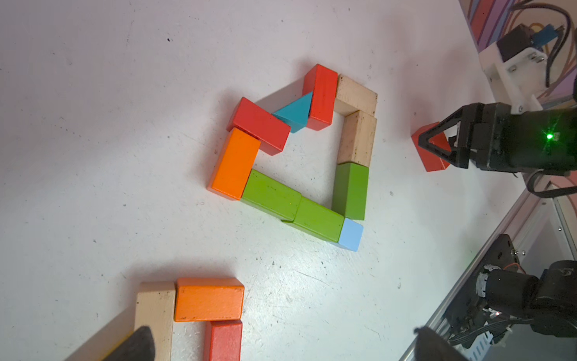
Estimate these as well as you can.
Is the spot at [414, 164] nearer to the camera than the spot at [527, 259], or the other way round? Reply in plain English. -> Between the spot at [414, 164] and the spot at [527, 259], the nearer to the camera turns out to be the spot at [414, 164].
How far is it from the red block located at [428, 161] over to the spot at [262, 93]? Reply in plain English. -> The direct distance between the red block located at [428, 161] and the spot at [262, 93] works out to 10.5in.
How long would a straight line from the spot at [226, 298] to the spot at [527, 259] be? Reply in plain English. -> The real-world distance between the spot at [226, 298] and the spot at [527, 259] is approximately 22.9in.
